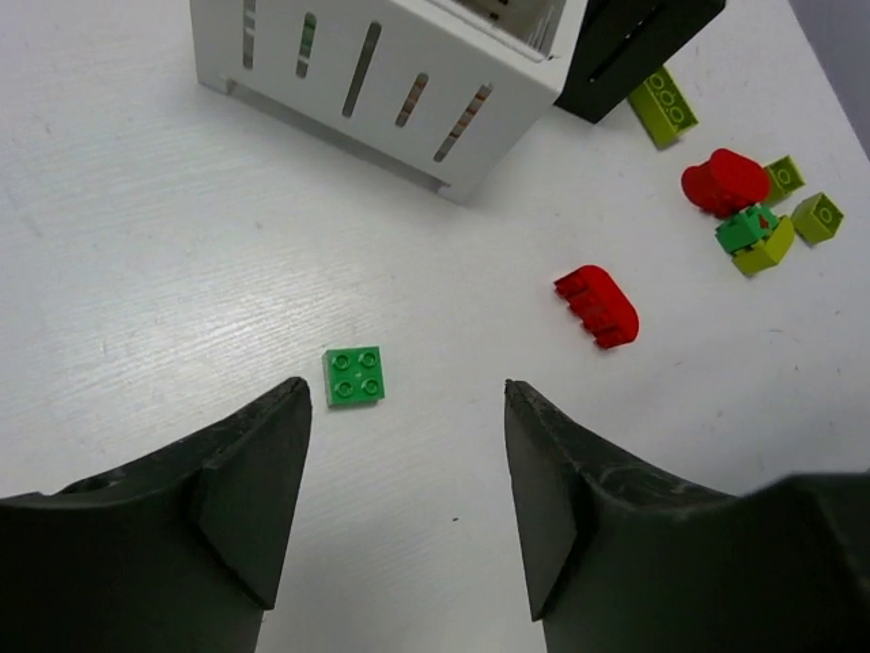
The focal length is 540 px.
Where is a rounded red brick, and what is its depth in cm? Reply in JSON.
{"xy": [598, 306], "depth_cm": 36.9}
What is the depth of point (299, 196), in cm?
34.4
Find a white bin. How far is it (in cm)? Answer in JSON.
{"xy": [367, 68], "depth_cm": 28.3}
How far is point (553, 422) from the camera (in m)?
0.108
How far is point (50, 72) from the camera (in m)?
0.309
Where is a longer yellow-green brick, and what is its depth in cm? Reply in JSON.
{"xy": [662, 106], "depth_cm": 44.2}
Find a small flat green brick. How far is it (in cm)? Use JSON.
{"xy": [355, 377], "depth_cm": 31.3}
